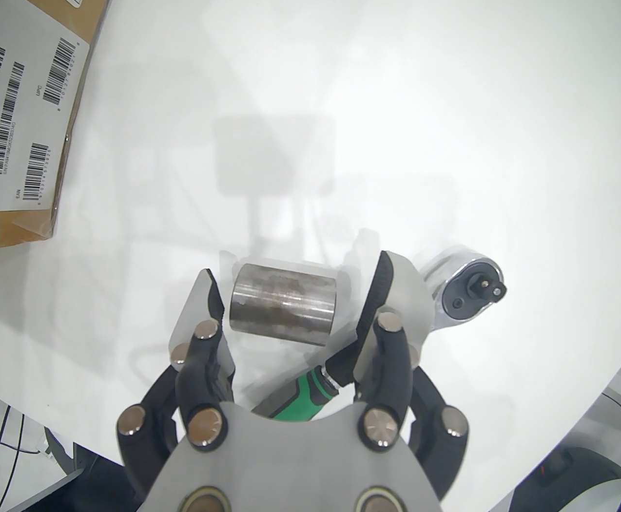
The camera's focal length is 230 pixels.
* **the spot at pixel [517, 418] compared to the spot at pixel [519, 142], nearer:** the spot at pixel [519, 142]
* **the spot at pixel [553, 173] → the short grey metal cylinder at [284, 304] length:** 17cm
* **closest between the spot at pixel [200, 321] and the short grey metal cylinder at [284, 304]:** the spot at pixel [200, 321]
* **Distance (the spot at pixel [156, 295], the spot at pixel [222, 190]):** 8cm
